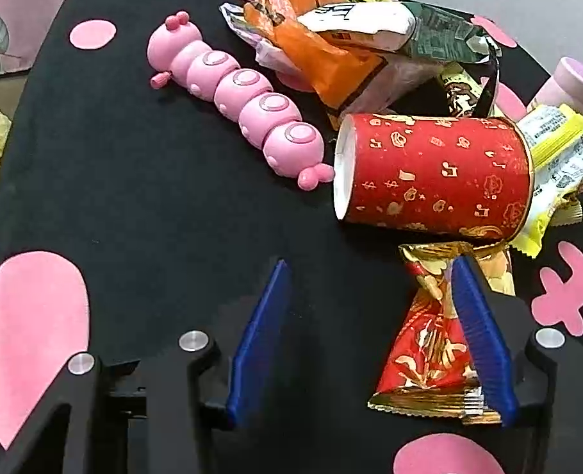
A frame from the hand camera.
Q1. Point to a pink caterpillar toy, then give the depth in metres. It may not be in the frame, in which case answer can't see it.
A1. (238, 101), 0.202 m

Q2. Can you see the black desk?
A2. Yes.

Q3. how far between the spot at (425, 342) and the red paper cup near (430, 172)
It may not be in the frame, in which case answer can't see it.
A3. 0.071 m.

